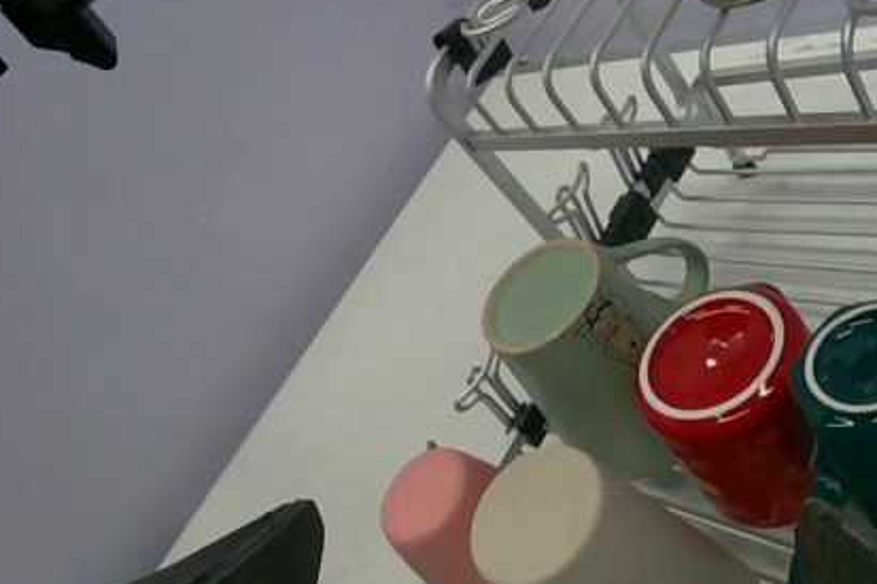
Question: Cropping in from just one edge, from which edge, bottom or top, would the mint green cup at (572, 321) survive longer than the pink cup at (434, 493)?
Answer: bottom

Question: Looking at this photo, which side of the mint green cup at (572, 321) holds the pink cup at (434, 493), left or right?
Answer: left

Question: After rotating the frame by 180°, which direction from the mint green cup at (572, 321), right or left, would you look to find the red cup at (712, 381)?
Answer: left

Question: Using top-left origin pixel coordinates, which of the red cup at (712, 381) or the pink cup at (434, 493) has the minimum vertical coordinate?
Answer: the red cup

